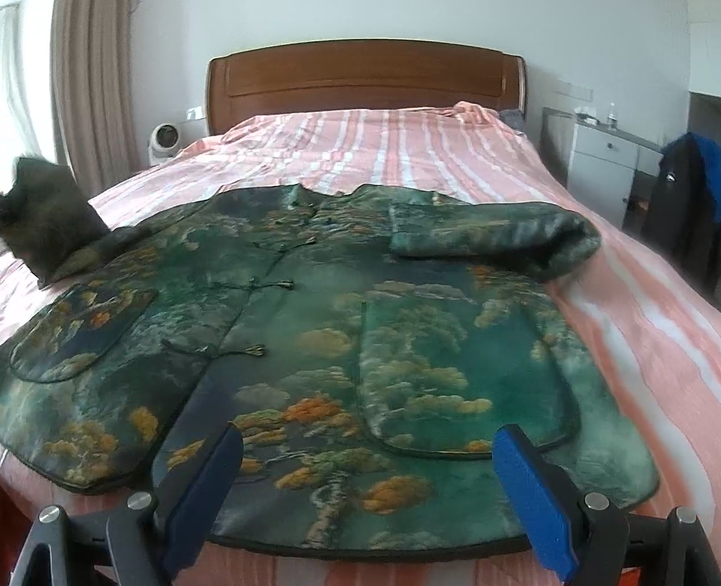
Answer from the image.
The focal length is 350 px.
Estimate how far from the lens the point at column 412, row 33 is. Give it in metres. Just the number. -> 1.596
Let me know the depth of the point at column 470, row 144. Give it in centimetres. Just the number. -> 145.6
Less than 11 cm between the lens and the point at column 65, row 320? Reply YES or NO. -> NO.
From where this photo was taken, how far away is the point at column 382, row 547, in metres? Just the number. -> 0.119
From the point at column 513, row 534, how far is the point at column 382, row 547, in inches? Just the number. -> 2.3
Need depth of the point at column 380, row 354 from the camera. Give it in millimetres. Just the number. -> 226
